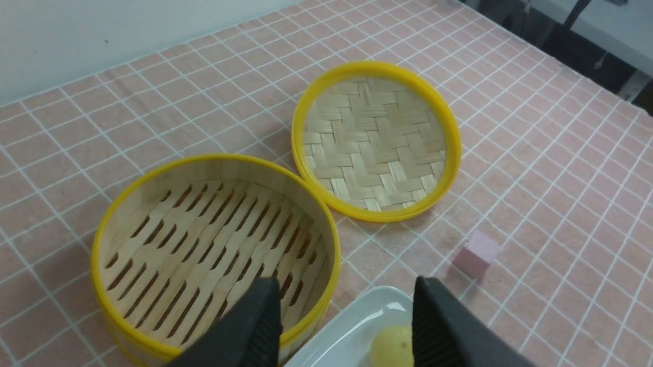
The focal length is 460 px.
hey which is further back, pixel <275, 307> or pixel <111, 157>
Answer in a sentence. That's pixel <111, 157>.
